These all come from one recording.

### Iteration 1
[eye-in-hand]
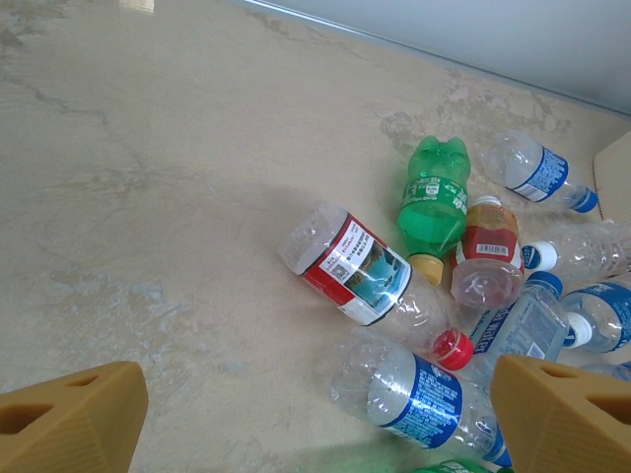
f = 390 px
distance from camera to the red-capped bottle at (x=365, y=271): 10.7 in

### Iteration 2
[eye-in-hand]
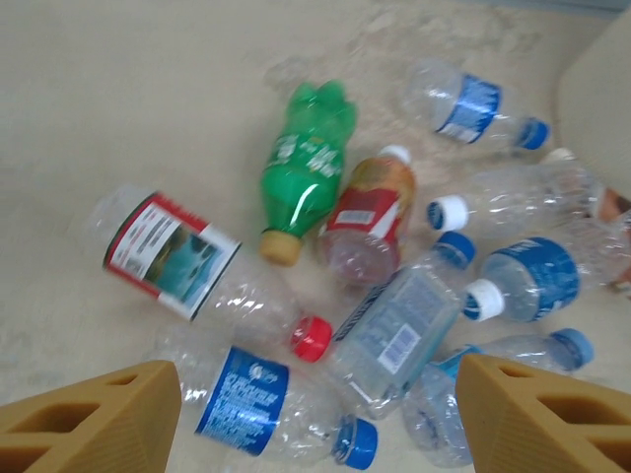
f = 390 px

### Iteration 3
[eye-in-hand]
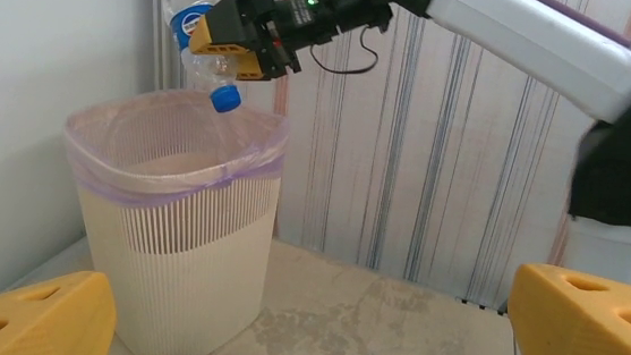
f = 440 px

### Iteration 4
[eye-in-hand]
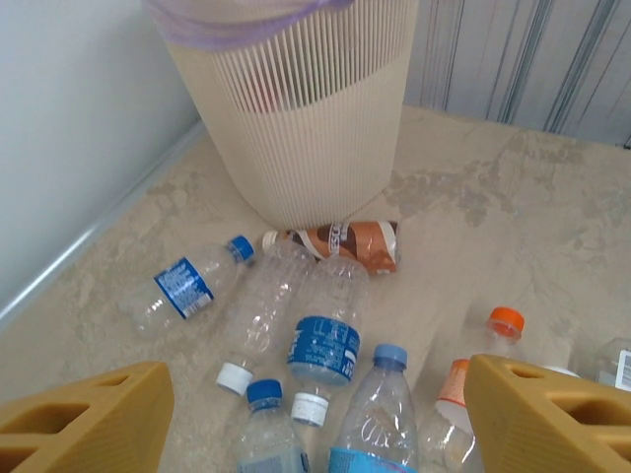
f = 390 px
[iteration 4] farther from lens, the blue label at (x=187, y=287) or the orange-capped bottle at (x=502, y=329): the blue label
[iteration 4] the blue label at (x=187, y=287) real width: 1.7 in
